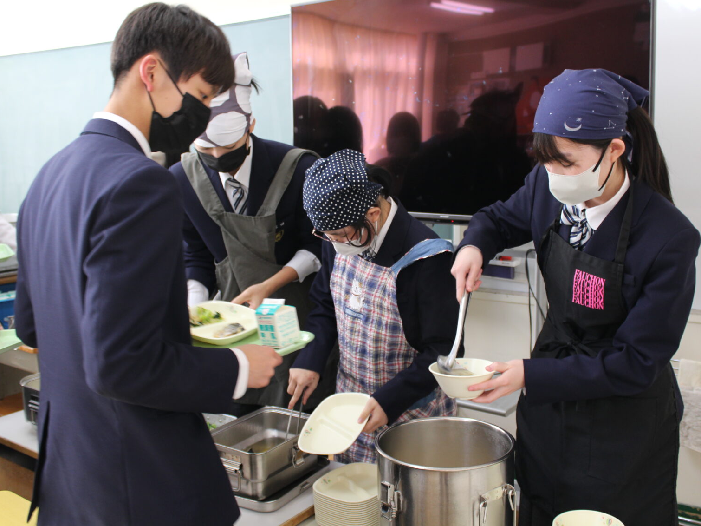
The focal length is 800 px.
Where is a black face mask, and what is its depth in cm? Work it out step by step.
Location: (178, 125)
Edges: (155, 151), (198, 100)
Size in pixels = √((198 − 155)² + (151 − 100)²) = 67 px
True size ≈ 12.4 cm
Distance = focal length × true size ÷ size in pixels = 800 × 12.4 ÷ 67 = 148.1 cm
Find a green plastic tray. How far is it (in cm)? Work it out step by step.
Location: (258, 340)
Edges: (192, 344), (313, 338)
Size in pixels = √((313 − 192)² + (344 − 338)²) = 121 px
True size ≈ 25.5 cm
Distance = focal length × true size ÷ size in pixels = 800 × 25.5 ÷ 121 = 168.6 cm
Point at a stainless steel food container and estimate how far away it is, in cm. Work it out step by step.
Location: (266, 463)
Edges: (223, 463), (296, 442)
Size in pixels = √((296 − 223)² + (463 − 442)²) = 76 px
True size ≈ 16.5 cm
Distance = focal length × true size ÷ size in pixels = 800 × 16.5 ÷ 76 = 173.7 cm
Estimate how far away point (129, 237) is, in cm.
124.4
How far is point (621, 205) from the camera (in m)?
1.62
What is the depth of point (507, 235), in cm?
197.5
